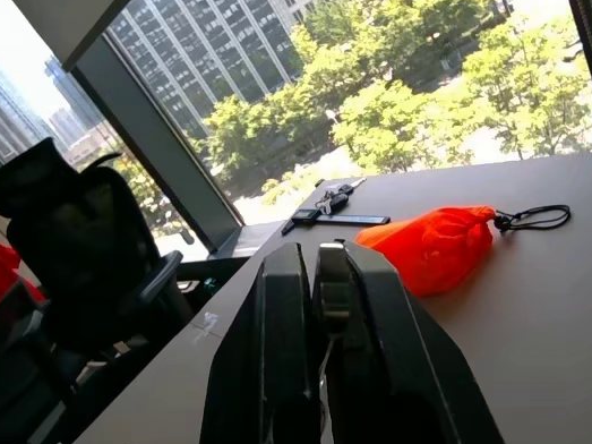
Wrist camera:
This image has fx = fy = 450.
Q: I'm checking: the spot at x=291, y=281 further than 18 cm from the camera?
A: no
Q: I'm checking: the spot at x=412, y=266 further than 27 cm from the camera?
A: yes
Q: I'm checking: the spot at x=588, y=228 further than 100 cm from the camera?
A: no
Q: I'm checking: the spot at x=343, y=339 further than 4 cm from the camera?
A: yes
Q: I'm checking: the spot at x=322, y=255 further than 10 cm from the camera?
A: no
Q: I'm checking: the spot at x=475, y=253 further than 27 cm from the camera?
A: yes
